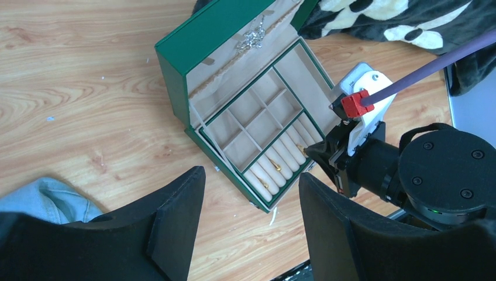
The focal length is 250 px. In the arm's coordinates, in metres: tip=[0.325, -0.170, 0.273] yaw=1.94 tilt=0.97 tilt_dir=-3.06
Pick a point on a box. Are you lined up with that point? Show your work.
Box: at (250, 95)
Where the gripper would land if lowered straight down: (188, 160)
Gap right in the image ≈ 0.081 m
Gap up in the image ≈ 0.099 m
Image right, in the arm's axes = (cos(yaw), sin(yaw)) = (cos(1.94), sin(1.94)) = (-0.361, 0.933)
Image up, in the arm's axes = (-sin(yaw), cos(yaw)) = (-0.933, -0.361)
Move = gap right × image right + gap up × image up = 0.081 × (-0.361, 0.933) + 0.099 × (-0.933, -0.361) = (-0.122, 0.040) m
Goal = tip + move = (0.325, -0.170) + (-0.122, 0.040) = (0.203, -0.130) m
Length of the move = √((-0.122)² + 0.040²) = 0.128 m
Lined up (within 0.02 m)? 0.128 ≥ 0.02, so no
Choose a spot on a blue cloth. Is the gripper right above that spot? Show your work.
Blue cloth: at (45, 199)
Where the gripper would land if lowered straight down: (188, 160)
Gap right in the image ≈ -0.169 m
Gap up in the image ≈ -0.047 m
Image right, in the arm's axes = (cos(yaw), sin(yaw)) = (cos(1.94), sin(1.94)) = (-0.361, 0.933)
Image up, in the arm's axes = (-sin(yaw), cos(yaw)) = (-0.933, -0.361)
Move = gap right × image right + gap up × image up = -0.169 × (-0.361, 0.933) + (-0.047) × (-0.933, -0.361) = (0.105, -0.141) m
Goal = tip + move = (0.325, -0.170) + (0.105, -0.141) = (0.430, -0.311) m
Length of the move = √(0.105² + (-0.141)²) = 0.176 m
Lined up (within 0.02 m)? 0.176 ≥ 0.02, so no
